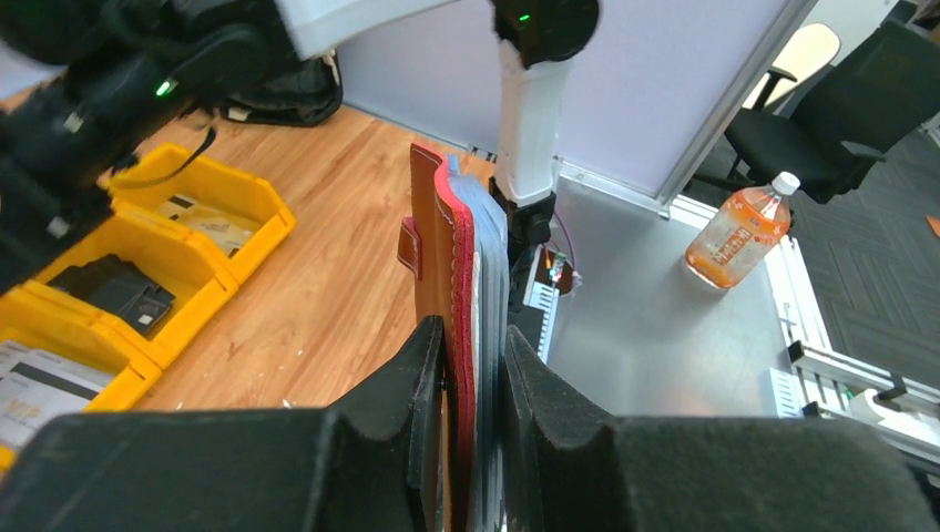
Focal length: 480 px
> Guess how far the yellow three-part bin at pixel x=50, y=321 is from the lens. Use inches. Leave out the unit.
16.9
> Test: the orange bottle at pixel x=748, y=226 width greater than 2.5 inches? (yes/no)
yes
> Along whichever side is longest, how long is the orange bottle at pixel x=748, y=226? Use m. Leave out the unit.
0.199
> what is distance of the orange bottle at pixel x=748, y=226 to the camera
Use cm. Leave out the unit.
70.0
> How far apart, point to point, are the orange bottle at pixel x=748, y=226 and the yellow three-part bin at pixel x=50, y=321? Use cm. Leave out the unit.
84.0
